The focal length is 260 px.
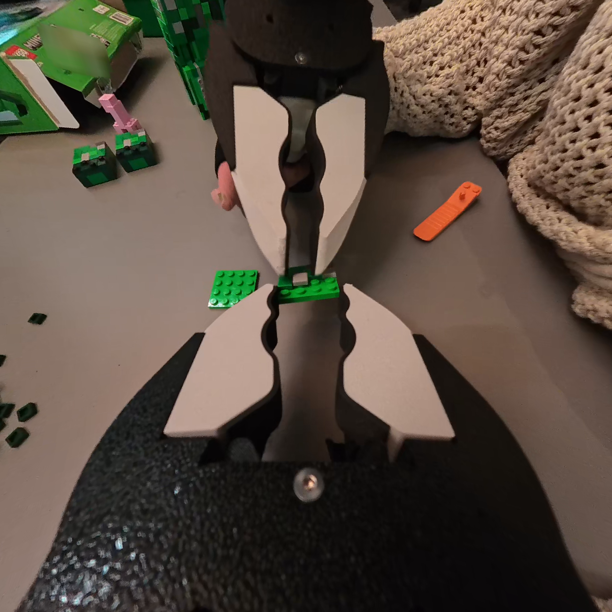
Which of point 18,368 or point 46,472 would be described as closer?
point 46,472

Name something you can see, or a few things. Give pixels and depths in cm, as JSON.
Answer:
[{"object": "bright green plate", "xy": [317, 291], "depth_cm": 13.2}, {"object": "green box", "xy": [126, 23], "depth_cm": 37.4}, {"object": "grey table", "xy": [99, 248], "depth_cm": 22.4}]

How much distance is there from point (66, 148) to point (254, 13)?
0.33 meters

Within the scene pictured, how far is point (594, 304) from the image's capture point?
0.458 feet

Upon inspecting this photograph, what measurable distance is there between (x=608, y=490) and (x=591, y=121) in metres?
0.17

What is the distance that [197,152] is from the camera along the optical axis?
28.8cm

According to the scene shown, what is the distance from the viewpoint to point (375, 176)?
247 millimetres

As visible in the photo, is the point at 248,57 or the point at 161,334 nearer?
the point at 248,57

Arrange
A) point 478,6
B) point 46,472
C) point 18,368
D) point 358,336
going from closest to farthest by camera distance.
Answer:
point 358,336 < point 46,472 < point 18,368 < point 478,6

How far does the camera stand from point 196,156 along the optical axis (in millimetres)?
284

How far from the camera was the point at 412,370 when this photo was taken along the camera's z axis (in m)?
0.08

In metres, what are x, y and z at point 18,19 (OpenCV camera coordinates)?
(-0.358, -0.357, 0.320)

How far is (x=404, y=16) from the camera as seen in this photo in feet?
7.96

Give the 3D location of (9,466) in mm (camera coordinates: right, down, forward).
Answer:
(-166, 89, 143)

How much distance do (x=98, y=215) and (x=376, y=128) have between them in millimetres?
261

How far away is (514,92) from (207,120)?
0.32 metres

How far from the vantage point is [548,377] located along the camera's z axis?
0.15 meters

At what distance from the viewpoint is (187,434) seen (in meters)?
0.06
